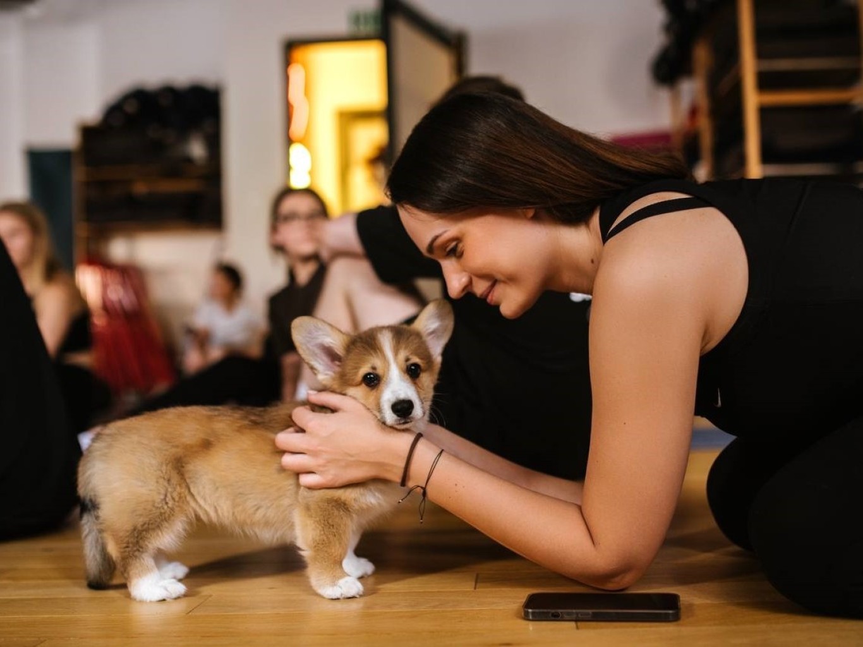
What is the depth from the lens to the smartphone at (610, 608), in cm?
135.6
